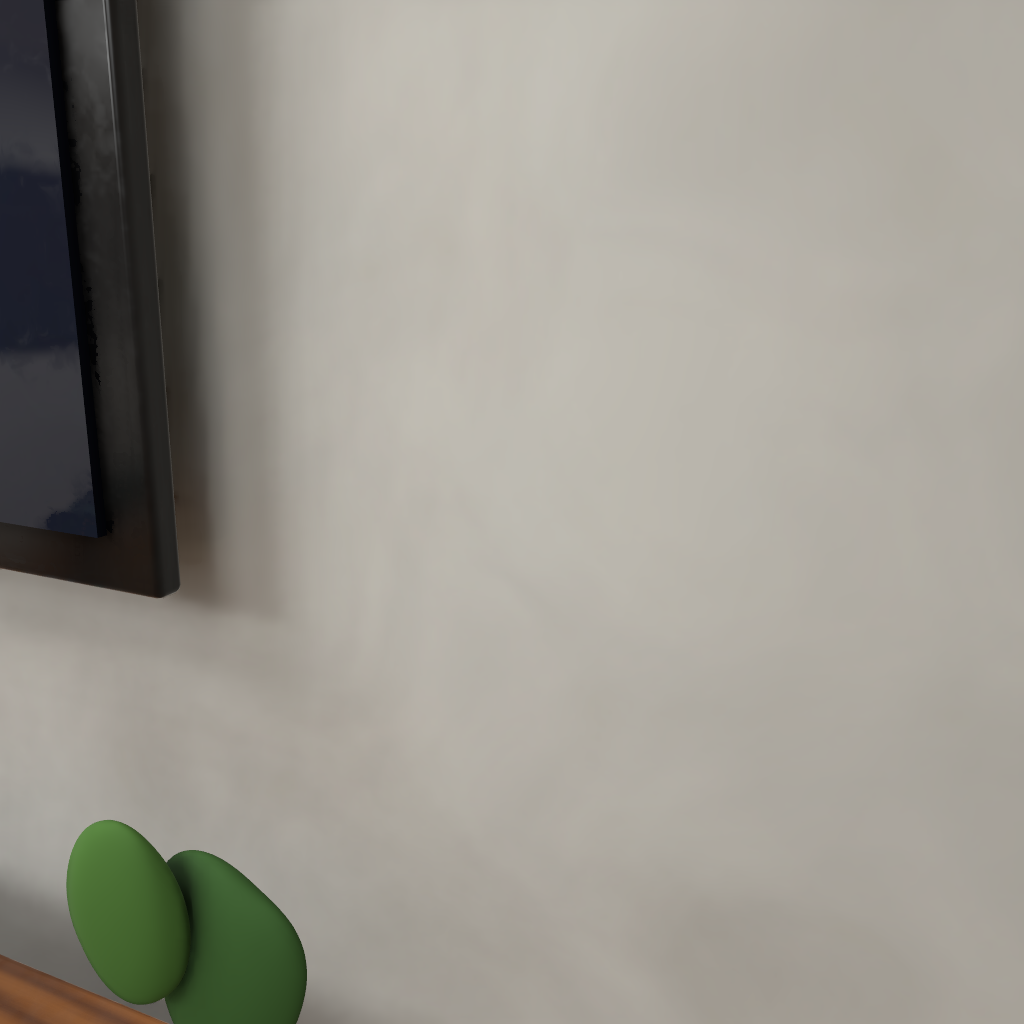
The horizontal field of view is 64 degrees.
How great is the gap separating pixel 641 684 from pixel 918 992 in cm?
47.8

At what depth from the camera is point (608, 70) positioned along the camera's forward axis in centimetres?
85.8

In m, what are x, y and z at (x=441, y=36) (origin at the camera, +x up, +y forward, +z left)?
(0.528, 0.912, 0.078)

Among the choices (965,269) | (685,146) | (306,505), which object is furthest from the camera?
(306,505)

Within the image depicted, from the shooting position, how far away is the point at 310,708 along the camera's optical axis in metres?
1.20

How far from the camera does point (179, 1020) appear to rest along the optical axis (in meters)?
0.67

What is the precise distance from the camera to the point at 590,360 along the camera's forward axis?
0.93 m

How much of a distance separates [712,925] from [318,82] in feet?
3.75

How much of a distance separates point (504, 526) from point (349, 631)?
0.29 metres

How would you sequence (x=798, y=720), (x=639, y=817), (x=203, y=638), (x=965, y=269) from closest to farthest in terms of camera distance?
1. (x=965, y=269)
2. (x=798, y=720)
3. (x=639, y=817)
4. (x=203, y=638)

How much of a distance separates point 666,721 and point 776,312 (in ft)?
1.62

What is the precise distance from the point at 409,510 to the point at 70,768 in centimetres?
85.1

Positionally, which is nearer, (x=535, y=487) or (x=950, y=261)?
(x=950, y=261)

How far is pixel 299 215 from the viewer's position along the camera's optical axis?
3.360 feet

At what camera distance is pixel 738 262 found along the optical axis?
2.805 ft

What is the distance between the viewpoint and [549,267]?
92.7cm

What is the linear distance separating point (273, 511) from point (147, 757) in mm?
524

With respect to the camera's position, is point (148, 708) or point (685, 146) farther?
point (148, 708)

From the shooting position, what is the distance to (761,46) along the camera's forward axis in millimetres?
803

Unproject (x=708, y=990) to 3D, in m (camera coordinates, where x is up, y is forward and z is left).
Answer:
(-0.621, 1.065, -0.255)

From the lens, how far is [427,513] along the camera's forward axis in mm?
1054

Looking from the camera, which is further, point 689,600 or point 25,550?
point 25,550

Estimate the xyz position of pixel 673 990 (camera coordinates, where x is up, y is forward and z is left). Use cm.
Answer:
(-63.2, 108.4, -21.3)
